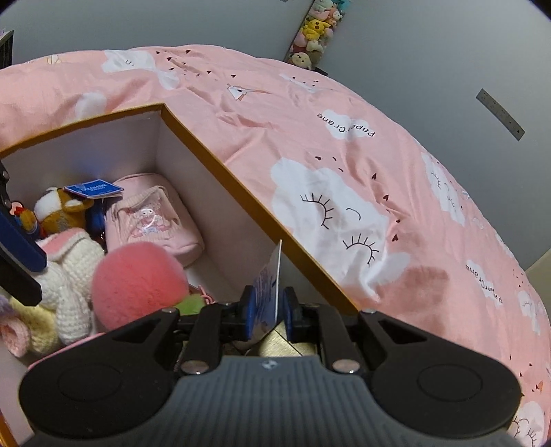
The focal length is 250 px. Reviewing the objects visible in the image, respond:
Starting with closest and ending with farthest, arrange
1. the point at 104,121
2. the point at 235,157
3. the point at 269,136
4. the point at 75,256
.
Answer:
the point at 75,256
the point at 104,121
the point at 235,157
the point at 269,136

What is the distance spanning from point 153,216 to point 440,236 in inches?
21.27

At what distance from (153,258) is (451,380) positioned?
0.584ft

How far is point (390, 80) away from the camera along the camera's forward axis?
4.982 feet

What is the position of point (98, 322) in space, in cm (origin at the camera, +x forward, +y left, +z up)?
(15.5, 13.1, -7.0)

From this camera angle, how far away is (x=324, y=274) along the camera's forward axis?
0.521 feet

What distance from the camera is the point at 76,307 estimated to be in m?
0.14

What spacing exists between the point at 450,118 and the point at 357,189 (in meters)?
1.64

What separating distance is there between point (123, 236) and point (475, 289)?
1.312 feet

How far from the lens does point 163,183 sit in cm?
26.3

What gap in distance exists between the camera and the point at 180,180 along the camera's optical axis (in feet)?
0.80

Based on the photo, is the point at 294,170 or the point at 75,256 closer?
the point at 75,256

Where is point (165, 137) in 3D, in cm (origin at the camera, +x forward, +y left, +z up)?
(23.8, 10.8, 9.6)

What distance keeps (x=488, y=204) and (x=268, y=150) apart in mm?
1833

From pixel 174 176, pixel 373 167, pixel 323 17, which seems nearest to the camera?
pixel 174 176

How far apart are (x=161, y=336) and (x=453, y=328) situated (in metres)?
0.26

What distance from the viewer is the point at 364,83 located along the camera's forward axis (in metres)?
1.66

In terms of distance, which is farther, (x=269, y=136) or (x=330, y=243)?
(x=269, y=136)

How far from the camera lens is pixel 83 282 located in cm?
16.5

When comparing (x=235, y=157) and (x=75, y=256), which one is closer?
(x=75, y=256)

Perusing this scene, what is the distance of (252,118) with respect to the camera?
441 millimetres

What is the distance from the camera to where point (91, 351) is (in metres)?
0.05

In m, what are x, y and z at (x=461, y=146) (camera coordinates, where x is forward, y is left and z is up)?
(1.368, -1.333, 0.592)
